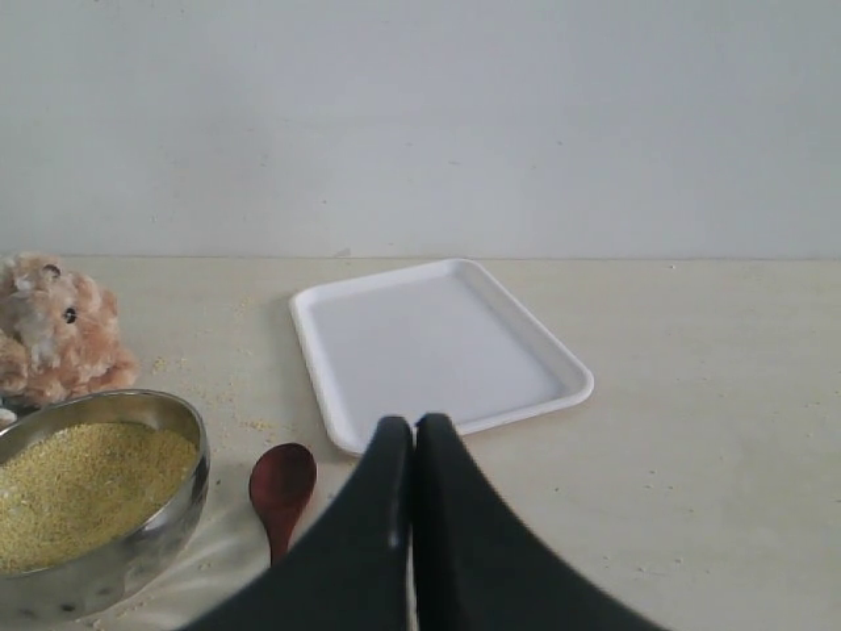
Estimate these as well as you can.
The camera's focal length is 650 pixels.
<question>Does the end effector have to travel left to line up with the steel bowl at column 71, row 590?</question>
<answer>Yes</answer>
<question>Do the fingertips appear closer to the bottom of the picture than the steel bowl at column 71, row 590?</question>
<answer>No</answer>
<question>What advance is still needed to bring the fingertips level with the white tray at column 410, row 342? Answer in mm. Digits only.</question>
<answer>401</answer>
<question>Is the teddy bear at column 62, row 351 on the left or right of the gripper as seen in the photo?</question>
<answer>left</answer>
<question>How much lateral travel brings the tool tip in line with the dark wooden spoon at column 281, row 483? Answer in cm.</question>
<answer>8 left</answer>
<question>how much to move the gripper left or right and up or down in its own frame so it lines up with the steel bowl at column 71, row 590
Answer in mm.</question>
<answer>155 left; 160 down</answer>
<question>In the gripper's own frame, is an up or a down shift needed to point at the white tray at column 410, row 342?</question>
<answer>down</answer>
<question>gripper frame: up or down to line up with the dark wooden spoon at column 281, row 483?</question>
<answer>down</answer>
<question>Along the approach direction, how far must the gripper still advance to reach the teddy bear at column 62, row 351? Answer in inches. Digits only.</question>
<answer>12</answer>
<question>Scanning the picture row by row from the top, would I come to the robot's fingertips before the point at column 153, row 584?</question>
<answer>Yes</answer>
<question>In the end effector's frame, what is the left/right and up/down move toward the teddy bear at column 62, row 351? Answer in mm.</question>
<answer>232 left; 119 down</answer>
